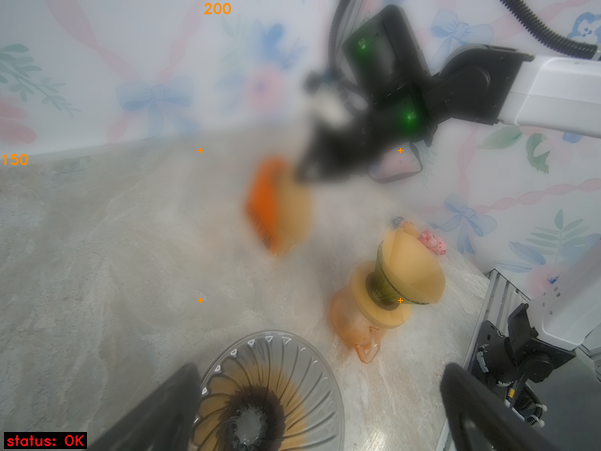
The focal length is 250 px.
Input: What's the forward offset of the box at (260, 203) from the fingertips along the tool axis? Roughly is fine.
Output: 0.37 metres
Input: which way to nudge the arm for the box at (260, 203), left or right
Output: left
